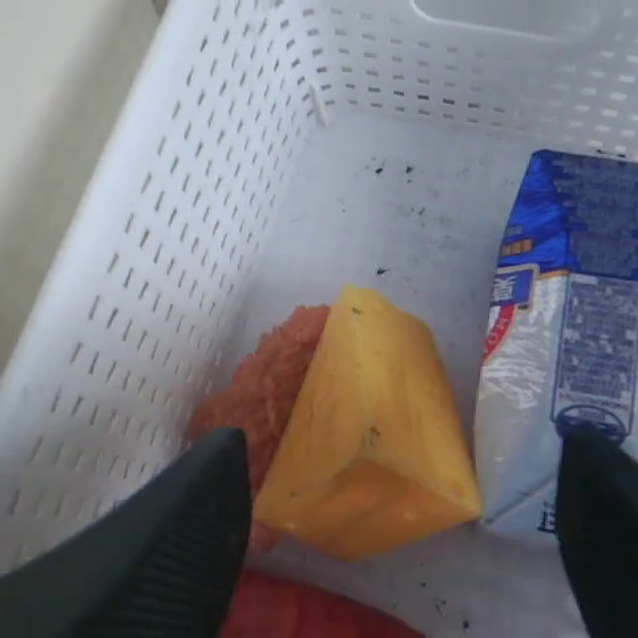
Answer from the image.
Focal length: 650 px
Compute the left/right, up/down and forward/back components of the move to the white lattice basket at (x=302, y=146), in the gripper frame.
left by 0.035 m, up by 0.041 m, forward by 0.139 m

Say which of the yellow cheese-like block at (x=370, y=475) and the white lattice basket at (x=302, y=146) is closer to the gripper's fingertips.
yellow cheese-like block

